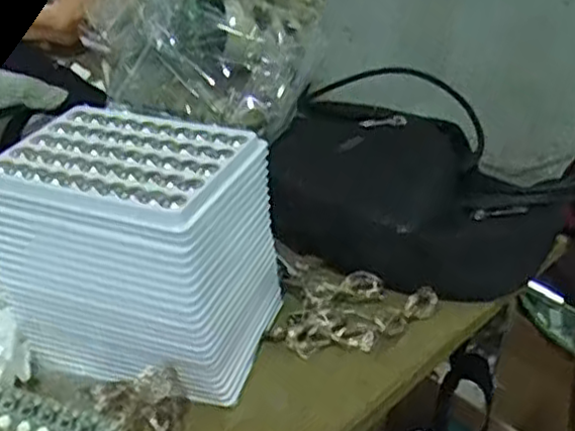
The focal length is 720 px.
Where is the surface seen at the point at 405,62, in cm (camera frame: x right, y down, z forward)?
(30.1, -39.1, 182.7)

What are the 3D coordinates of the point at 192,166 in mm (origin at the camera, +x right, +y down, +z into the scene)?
(-48, -25, 366)

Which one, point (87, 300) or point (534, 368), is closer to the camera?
point (87, 300)

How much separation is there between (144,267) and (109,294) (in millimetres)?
34

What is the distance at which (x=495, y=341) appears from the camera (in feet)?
3.386

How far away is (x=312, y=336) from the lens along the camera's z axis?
433 millimetres

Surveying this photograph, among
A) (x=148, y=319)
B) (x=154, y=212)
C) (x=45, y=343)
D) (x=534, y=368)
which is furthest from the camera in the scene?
(x=534, y=368)

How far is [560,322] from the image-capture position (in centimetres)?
101.0

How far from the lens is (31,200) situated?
364mm

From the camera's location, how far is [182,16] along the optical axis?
0.899m

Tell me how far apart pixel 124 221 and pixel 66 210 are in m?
0.036

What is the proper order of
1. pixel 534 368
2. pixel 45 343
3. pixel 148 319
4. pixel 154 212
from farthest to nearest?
pixel 534 368 → pixel 45 343 → pixel 148 319 → pixel 154 212

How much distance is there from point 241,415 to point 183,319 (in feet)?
0.238

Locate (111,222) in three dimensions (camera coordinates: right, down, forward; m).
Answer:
(-0.085, 0.003, 0.348)

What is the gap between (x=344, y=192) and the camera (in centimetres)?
56.0

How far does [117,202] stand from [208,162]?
52 mm

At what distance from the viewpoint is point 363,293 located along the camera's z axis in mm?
455

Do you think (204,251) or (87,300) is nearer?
(204,251)

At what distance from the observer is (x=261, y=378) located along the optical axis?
41.4 centimetres

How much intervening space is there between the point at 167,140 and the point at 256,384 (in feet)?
0.479

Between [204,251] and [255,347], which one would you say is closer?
[204,251]

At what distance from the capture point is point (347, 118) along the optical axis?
1.865ft

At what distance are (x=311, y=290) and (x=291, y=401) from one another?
0.080 metres
